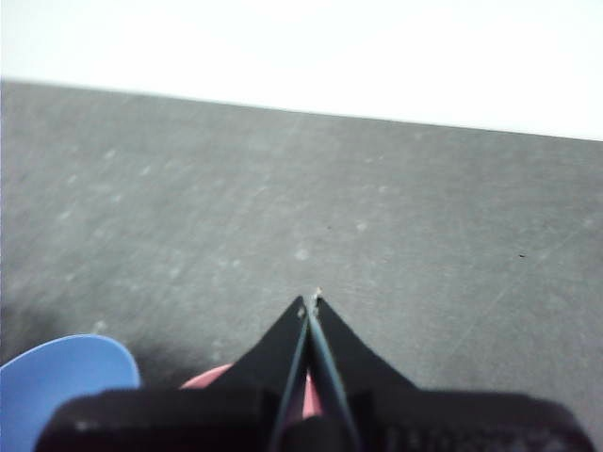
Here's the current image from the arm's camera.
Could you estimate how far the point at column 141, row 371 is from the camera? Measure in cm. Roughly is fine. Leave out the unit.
39
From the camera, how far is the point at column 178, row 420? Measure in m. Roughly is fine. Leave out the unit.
0.05
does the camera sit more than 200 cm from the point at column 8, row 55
no
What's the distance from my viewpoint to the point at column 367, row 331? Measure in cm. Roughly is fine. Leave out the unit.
42
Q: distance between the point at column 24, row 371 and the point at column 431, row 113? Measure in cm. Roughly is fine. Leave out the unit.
65
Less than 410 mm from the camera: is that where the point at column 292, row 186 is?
no
